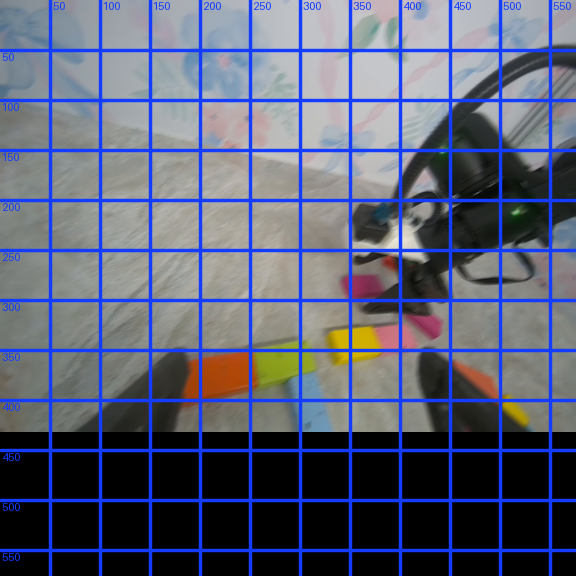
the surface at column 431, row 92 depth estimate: 53.4 centimetres
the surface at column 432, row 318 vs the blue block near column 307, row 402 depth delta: 11.5 centimetres
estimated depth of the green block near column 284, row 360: 22.8 centimetres
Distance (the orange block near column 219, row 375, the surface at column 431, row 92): 63.8 centimetres
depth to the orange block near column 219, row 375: 20.5 centimetres
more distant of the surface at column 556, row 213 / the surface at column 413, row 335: the surface at column 413, row 335
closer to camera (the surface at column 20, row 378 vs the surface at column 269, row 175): the surface at column 20, row 378
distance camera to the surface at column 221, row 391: 19.7 centimetres
